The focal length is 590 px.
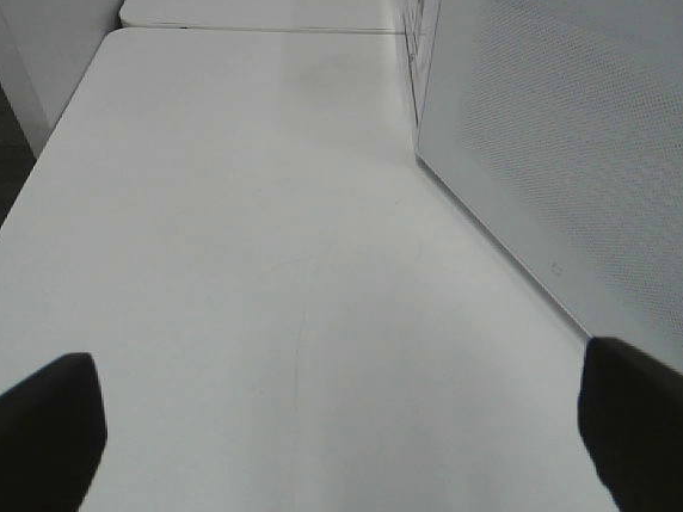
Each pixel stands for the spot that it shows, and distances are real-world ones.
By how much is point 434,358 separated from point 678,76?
0.227 metres

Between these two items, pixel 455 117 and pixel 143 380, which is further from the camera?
pixel 455 117

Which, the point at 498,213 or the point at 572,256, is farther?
the point at 498,213

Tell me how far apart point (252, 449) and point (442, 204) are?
0.855 ft

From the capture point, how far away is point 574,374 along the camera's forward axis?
410 mm

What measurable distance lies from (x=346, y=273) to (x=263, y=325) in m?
0.078

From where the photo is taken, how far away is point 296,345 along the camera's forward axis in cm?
42.0

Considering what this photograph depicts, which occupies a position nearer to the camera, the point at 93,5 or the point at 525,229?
the point at 525,229

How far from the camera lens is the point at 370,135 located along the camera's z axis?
0.575 meters

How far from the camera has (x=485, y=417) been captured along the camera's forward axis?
1.274 feet

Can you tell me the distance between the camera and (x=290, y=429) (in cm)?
38.0

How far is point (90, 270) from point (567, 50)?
0.373m

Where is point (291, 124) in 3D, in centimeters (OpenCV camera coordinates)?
(-5.0, -13.2, 58.4)

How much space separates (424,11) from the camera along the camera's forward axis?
0.526 meters

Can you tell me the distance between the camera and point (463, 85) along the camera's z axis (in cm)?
44.7

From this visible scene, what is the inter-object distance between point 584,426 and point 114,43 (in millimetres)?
697

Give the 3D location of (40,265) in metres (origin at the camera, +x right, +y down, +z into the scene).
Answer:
(-0.236, 0.007, 0.463)

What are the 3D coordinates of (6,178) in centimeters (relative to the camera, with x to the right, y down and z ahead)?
(-89.5, -20.8, 157.3)

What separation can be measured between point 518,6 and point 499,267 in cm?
19.6

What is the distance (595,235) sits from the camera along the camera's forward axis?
0.379m

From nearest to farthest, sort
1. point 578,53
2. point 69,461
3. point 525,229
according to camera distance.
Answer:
point 69,461
point 578,53
point 525,229

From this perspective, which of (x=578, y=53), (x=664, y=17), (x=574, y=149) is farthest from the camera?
(x=574, y=149)

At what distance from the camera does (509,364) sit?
1.355 ft
